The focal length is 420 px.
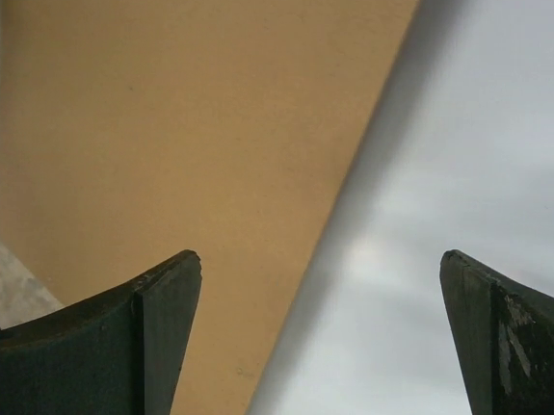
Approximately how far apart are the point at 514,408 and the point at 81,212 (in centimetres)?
33.1

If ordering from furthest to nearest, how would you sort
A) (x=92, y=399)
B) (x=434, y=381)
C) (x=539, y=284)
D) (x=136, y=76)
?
1. (x=136, y=76)
2. (x=434, y=381)
3. (x=539, y=284)
4. (x=92, y=399)

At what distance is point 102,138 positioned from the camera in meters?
0.311

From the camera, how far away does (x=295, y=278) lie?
253 millimetres

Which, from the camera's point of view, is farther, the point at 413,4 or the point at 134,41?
the point at 134,41

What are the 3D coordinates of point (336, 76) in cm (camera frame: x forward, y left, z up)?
(21.1, -3.1, 6.6)

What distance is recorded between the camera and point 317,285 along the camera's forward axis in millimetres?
247

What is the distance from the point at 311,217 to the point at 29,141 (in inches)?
9.96

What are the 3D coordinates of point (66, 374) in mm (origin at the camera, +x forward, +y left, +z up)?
(77, 36, -29)

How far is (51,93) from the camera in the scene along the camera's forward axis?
0.328 m

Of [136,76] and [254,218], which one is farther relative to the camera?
[136,76]

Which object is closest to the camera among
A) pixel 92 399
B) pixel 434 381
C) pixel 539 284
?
pixel 92 399

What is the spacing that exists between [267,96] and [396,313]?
140 mm

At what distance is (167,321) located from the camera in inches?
4.76

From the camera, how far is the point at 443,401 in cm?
22.1

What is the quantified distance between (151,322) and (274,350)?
180 millimetres

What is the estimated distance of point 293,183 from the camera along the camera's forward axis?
0.239 metres

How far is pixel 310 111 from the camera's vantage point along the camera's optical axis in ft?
0.732

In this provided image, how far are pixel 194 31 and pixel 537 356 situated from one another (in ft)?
0.784

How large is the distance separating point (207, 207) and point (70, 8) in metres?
0.164

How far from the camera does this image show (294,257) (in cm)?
25.0

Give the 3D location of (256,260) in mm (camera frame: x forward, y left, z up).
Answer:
(266, 12, -33)

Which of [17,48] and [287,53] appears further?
[17,48]
